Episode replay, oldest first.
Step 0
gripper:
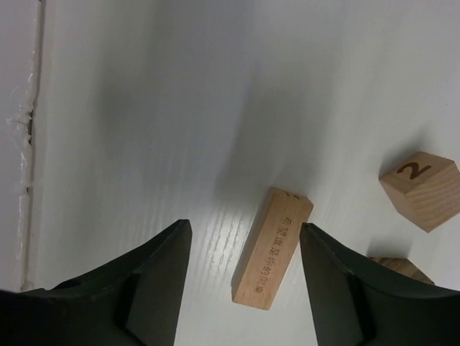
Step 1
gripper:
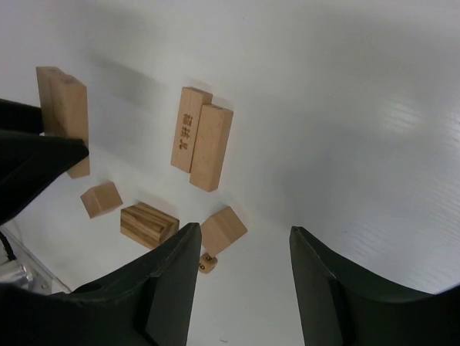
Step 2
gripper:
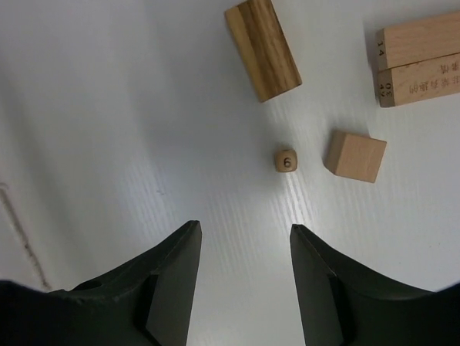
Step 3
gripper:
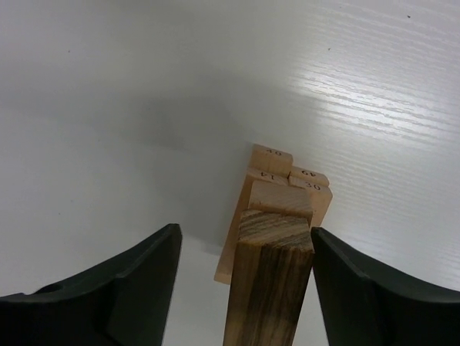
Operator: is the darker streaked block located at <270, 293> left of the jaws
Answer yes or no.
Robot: No
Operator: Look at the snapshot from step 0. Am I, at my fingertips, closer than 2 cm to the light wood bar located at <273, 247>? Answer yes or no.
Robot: No
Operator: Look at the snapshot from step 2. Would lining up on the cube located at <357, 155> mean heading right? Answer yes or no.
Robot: Yes
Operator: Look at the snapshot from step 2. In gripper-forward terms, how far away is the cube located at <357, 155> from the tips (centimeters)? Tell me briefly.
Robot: Around 7.1 cm forward.
